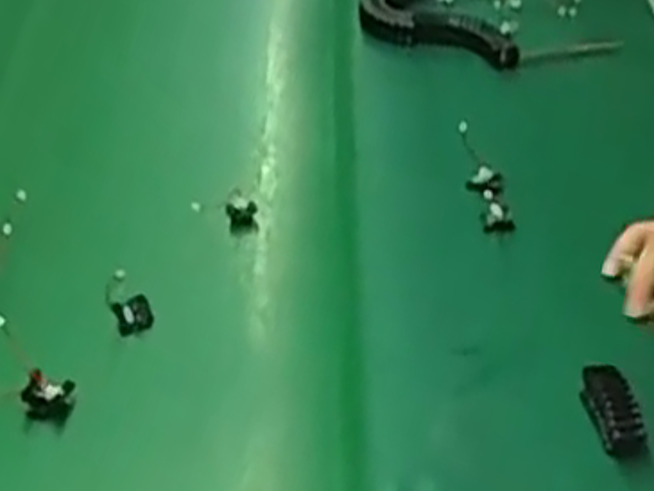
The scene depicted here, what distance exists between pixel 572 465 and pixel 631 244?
186mm

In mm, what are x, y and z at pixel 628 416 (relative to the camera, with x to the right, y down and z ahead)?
(184, 105, 740)

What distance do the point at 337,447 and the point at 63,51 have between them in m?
0.507

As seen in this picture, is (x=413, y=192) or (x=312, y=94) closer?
(x=413, y=192)

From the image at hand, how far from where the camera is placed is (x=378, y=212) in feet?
3.108

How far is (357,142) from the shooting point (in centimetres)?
101.9

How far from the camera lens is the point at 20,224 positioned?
0.881m

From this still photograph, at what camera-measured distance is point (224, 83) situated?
992 mm

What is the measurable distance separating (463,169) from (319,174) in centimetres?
12.3

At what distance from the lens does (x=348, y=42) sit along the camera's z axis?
115.1 cm

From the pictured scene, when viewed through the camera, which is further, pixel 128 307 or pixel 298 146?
pixel 298 146

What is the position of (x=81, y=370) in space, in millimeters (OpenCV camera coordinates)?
(-155, 79, 797)

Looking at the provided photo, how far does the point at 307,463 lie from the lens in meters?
0.714

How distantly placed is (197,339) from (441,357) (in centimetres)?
16.5

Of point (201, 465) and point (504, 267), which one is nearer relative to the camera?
point (201, 465)

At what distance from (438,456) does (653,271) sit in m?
0.233

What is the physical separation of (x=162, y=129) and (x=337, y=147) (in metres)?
0.158

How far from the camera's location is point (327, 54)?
1.126 metres

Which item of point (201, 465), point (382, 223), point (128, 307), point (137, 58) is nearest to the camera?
point (201, 465)

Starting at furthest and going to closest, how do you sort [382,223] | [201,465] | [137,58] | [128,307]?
[137,58] > [382,223] > [128,307] > [201,465]

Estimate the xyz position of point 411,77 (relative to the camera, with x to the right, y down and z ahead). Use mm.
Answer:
(76, -152, 1110)

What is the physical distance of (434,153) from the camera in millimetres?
952

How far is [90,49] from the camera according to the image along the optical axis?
107.0 cm
